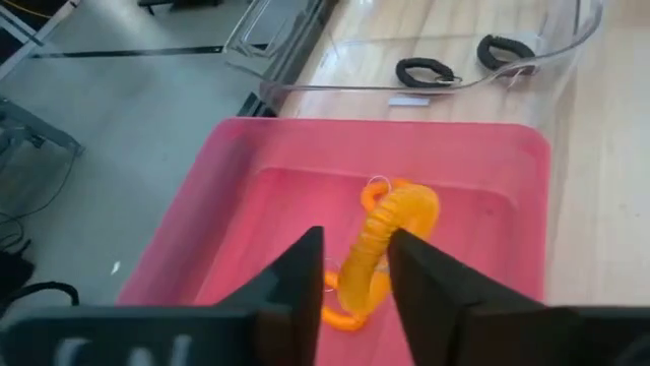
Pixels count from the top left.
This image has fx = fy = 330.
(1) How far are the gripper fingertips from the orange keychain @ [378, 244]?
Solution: 8 millimetres.
